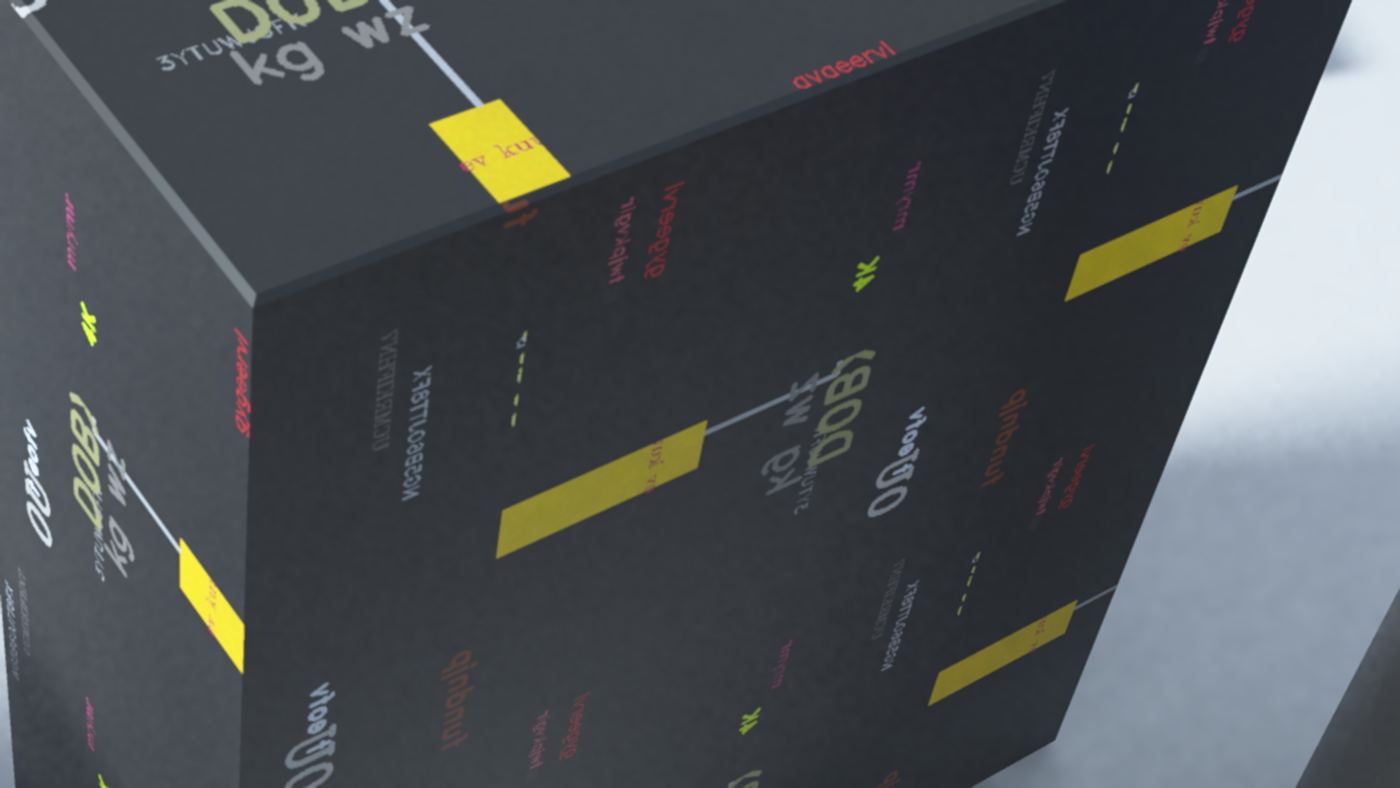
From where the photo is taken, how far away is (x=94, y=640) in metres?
0.338

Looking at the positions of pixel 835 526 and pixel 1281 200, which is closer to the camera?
pixel 835 526

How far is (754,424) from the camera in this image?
12.85 inches

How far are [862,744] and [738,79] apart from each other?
157 millimetres

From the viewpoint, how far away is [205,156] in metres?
0.266

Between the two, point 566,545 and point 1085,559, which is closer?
point 566,545

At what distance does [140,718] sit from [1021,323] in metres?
0.124

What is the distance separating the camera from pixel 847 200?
305mm

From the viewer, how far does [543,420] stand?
0.297 m

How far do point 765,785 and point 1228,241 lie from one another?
0.106 metres

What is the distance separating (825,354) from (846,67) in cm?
4.7

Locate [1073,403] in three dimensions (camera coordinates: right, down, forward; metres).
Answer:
(0.053, 0.001, 0.377)

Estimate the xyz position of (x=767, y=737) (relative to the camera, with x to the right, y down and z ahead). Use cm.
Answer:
(1.0, 5.0, 39.1)

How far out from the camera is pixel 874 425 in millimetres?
346

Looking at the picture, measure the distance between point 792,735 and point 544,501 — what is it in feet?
0.327

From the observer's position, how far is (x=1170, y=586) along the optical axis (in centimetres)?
49.4

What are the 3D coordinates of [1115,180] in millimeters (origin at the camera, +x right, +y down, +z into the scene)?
(53, -27, 341)

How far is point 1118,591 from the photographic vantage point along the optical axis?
1.611 ft

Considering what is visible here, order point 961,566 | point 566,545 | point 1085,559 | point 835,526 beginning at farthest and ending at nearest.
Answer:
point 1085,559, point 961,566, point 835,526, point 566,545

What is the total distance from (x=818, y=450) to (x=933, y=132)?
0.171ft

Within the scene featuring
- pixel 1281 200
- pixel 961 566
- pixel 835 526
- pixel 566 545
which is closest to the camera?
pixel 566 545

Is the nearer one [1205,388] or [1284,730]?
[1284,730]

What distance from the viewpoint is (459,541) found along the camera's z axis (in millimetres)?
304
